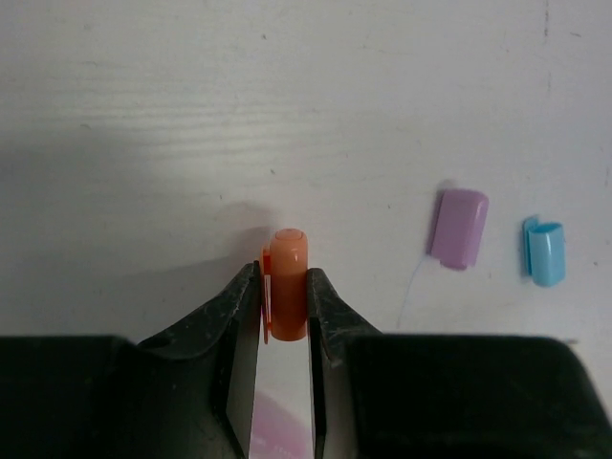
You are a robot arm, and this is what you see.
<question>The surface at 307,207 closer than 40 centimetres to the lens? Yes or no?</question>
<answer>Yes.</answer>
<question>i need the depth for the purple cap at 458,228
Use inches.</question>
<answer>7.9 inches from the camera.</answer>
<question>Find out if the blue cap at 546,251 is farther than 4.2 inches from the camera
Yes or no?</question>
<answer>Yes.</answer>
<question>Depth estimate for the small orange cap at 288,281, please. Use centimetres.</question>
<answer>Somewhere near 13.9 centimetres.</answer>
